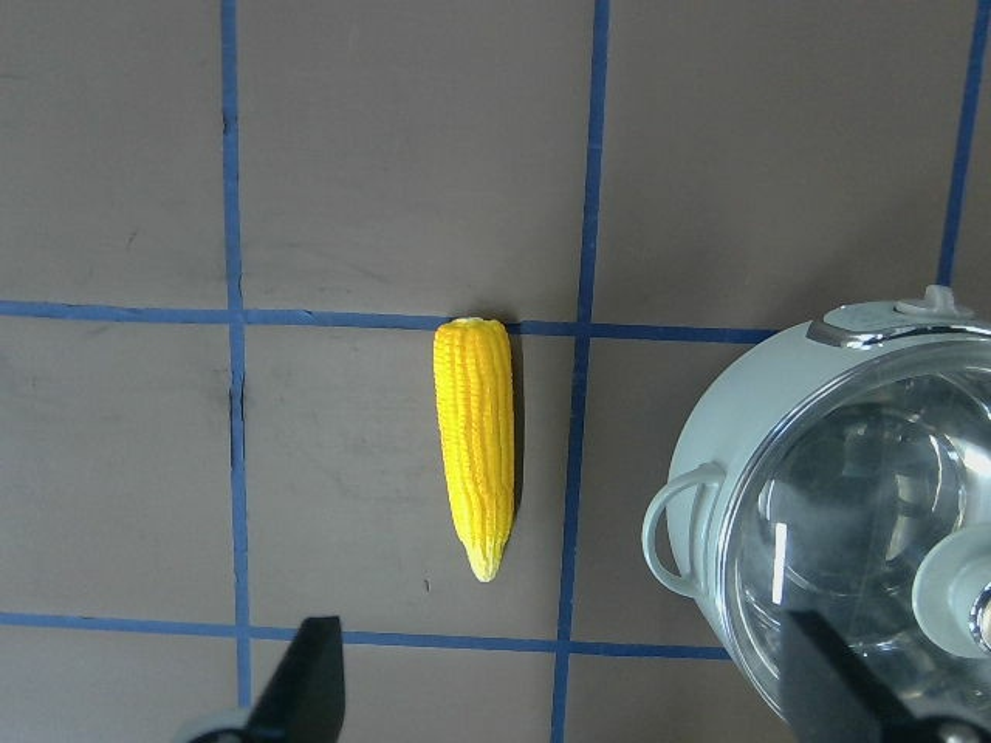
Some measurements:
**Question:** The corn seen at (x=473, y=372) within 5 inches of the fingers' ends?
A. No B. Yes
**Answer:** A

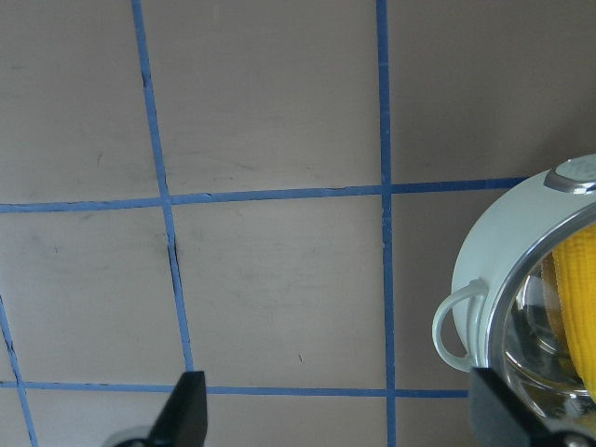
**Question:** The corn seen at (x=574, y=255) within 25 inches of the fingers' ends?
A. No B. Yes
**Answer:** B

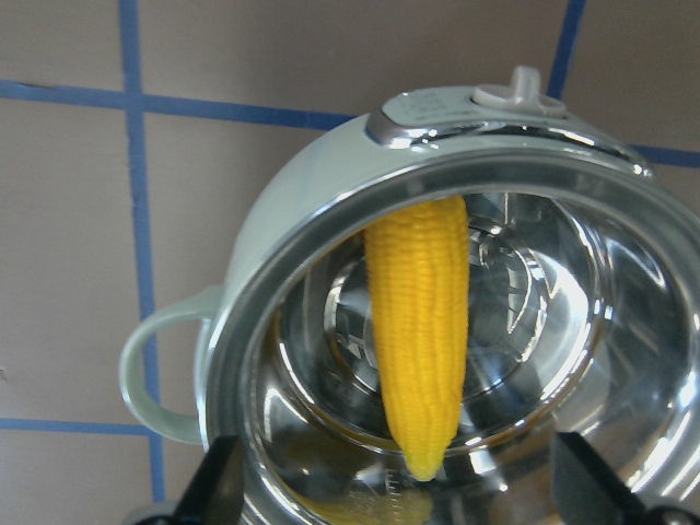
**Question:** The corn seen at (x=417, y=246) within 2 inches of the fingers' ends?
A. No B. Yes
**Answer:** A

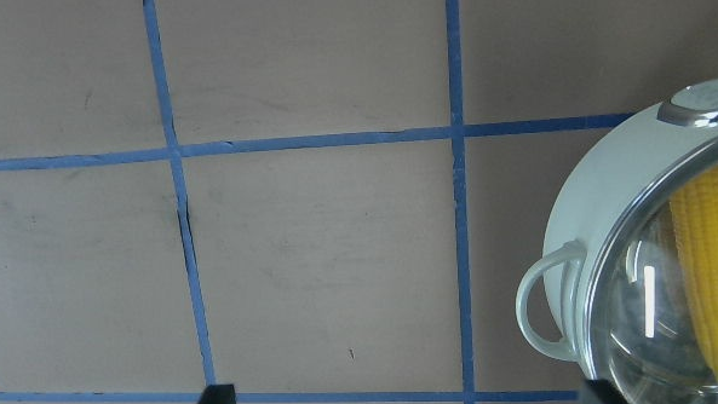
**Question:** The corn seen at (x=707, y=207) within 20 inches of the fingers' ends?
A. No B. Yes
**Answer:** B

